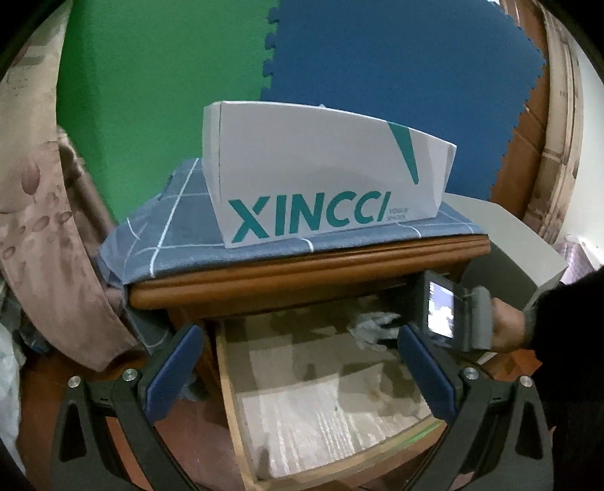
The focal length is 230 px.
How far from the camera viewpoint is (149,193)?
19.51 inches

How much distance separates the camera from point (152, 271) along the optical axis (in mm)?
146

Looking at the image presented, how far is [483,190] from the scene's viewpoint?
717 millimetres

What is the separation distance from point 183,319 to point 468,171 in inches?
37.30

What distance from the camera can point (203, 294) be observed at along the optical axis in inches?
6.30

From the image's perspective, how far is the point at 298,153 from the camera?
16.0 centimetres

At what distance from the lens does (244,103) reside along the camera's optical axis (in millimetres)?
123

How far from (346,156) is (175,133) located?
48.2cm

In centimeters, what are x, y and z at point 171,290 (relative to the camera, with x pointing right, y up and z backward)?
(-9.6, -2.5, -15.3)

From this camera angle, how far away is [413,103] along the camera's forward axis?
495 millimetres

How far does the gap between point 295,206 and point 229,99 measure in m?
0.439

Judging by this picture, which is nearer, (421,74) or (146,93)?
(146,93)

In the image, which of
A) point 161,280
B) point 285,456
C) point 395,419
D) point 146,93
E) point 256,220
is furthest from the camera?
point 146,93

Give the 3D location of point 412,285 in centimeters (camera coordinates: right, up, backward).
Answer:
(12.3, -3.2, -23.3)

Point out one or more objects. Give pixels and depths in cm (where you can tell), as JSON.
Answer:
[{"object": "blue checked cloth", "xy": [170, 242], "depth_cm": 17.7}, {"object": "white XINCCI shoebox", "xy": [321, 178], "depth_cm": 18.1}, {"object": "grey box", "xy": [506, 242]}, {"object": "dark sleeve", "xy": [566, 325]}, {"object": "floral curtain", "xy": [45, 234]}]

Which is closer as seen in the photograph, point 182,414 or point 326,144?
point 326,144

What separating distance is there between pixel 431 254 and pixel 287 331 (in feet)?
0.846

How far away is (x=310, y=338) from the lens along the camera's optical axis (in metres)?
0.372
